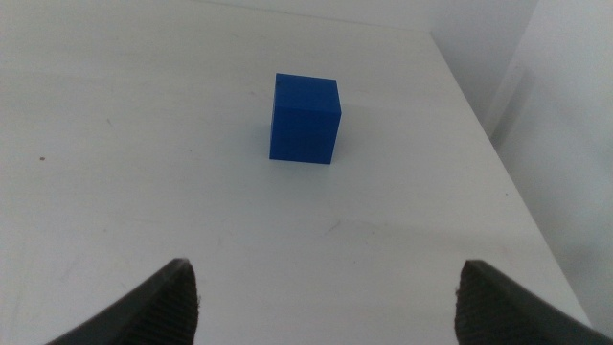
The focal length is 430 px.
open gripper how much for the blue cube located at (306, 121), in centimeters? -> 5.2 centimeters
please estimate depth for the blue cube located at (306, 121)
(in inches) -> 13.0 inches
